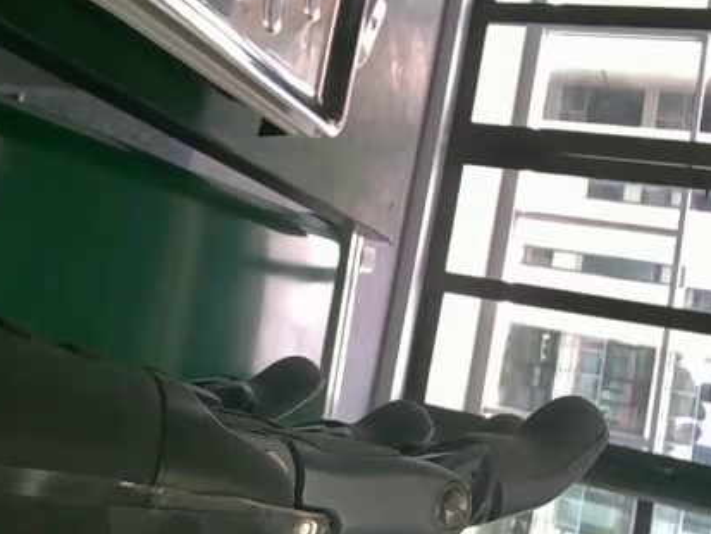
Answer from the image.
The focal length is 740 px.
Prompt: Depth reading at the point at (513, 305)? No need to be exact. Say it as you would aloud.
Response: Two hundred eighty centimetres

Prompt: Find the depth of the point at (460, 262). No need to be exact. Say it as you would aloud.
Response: Two hundred ninety-three centimetres

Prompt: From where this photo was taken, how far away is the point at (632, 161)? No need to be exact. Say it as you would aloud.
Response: Two hundred sixty-seven centimetres

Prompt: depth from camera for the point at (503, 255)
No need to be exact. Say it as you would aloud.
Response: Two hundred eighty-five centimetres

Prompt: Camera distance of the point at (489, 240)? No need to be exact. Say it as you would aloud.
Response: Two hundred eighty-nine centimetres

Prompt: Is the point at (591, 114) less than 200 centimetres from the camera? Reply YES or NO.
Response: NO

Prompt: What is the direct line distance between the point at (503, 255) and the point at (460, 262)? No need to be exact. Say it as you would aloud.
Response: Eighteen centimetres

